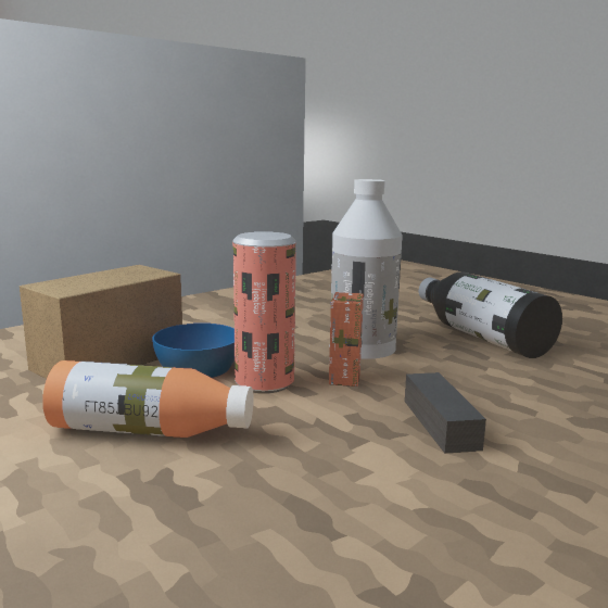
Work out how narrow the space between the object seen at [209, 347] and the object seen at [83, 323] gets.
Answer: About 0.4 centimetres.
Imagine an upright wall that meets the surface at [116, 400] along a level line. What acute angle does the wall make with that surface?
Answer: About 21°.
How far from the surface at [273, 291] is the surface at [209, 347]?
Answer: About 14.4 centimetres.
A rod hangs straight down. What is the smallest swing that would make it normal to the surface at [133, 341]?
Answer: About 90°.
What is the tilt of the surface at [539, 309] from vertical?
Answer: About 0°.
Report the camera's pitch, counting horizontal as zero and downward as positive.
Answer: About 15°.
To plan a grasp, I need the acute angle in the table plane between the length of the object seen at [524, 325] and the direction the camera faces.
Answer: About 28°.
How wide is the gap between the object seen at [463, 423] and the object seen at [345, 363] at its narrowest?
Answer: About 4.7 centimetres.
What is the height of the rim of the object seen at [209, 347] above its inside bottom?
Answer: About 2.9 centimetres.
